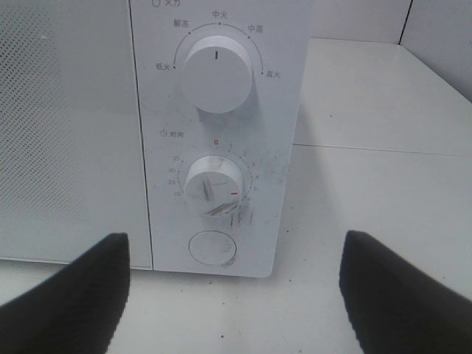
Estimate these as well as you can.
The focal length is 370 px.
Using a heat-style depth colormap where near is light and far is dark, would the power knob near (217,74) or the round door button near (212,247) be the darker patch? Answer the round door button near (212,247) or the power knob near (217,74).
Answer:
The round door button
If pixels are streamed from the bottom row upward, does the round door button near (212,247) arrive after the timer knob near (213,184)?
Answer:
No
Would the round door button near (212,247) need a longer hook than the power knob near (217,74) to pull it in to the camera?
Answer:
Yes
